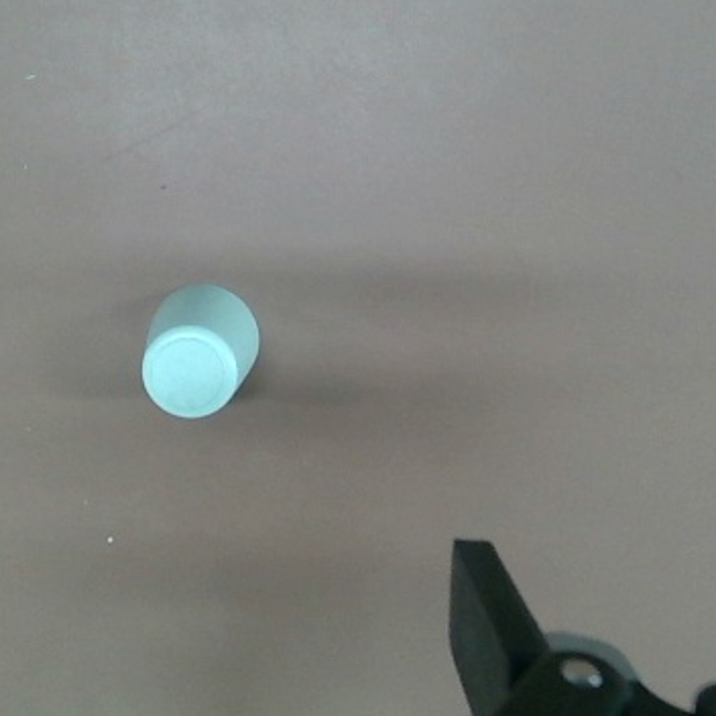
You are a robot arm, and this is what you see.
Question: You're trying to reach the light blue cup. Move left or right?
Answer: left

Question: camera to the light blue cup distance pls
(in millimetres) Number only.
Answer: 457

